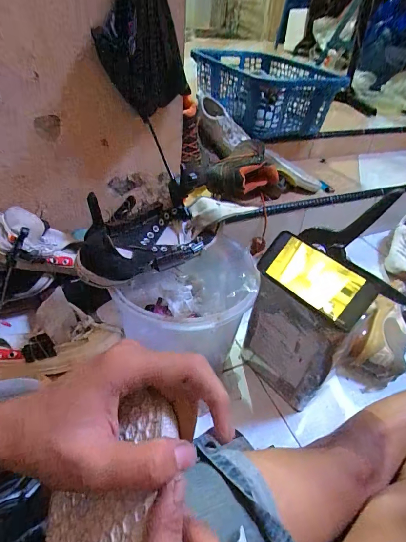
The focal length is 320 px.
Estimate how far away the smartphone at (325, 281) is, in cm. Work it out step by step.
Opposite edges: (268, 248), (364, 312)
Actual span across the line of sight ≈ 17.2 cm
Span in the image = sqrt((364 - 268)^2 + (312 - 248)^2) = 115 px
Depth = focal length * actual span / span in the image = 320 * 17.2 / 115 = 47.9 cm
